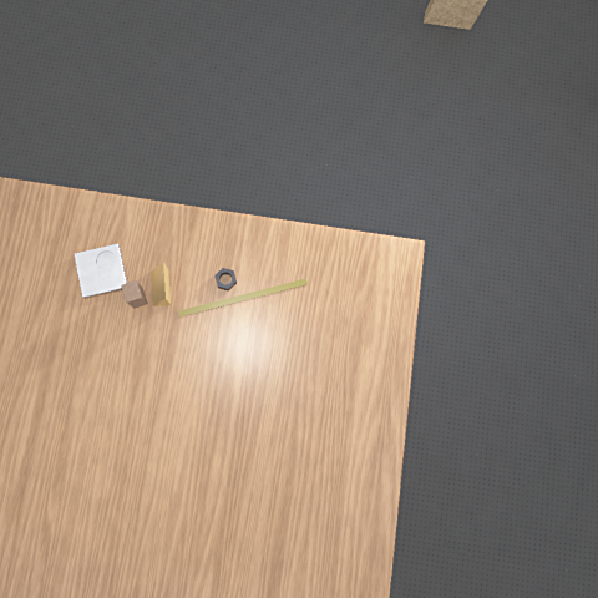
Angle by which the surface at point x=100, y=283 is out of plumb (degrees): 90
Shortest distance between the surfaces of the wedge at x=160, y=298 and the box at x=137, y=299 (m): 0.008
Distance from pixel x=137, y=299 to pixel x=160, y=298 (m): 0.044
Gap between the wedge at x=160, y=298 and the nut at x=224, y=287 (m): 0.091
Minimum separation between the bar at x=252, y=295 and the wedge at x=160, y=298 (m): 0.020
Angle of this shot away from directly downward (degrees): 12
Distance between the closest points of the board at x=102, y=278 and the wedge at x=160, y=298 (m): 0.044
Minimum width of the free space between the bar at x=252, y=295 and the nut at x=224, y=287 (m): 0.014
